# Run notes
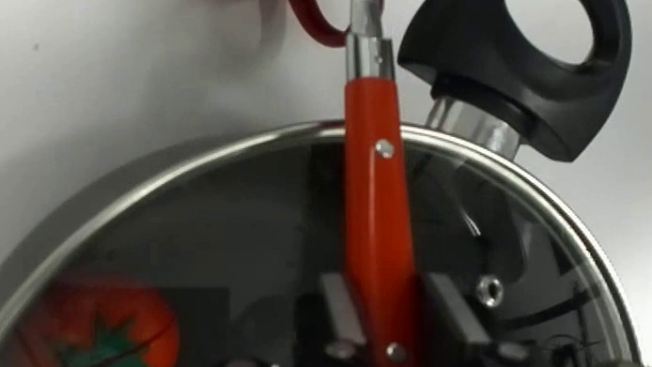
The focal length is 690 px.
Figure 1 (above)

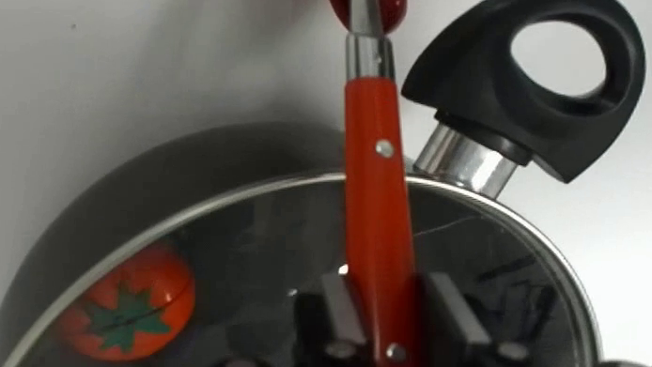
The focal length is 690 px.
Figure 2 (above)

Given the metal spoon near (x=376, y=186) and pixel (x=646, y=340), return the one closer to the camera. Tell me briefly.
The metal spoon near (x=376, y=186), I think.
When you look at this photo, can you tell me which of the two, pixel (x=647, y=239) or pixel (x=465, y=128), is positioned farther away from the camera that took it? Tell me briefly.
Pixel (x=647, y=239) lies farther out.
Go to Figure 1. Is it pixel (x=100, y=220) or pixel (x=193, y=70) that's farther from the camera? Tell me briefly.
Pixel (x=193, y=70) is the more distant one.
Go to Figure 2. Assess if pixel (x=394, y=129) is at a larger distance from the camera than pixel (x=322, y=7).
no
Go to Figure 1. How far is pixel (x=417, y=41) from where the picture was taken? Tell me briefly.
I'd say 8.7 in.
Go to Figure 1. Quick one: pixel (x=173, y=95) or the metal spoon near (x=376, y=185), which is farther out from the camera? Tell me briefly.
Pixel (x=173, y=95), I'd say.
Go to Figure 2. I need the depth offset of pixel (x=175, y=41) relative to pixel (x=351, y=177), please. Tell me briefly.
The gap is 4.3 in.
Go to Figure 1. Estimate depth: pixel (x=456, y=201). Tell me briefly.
The depth is 9.2 in.
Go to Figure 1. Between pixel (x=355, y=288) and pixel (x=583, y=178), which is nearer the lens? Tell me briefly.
pixel (x=355, y=288)
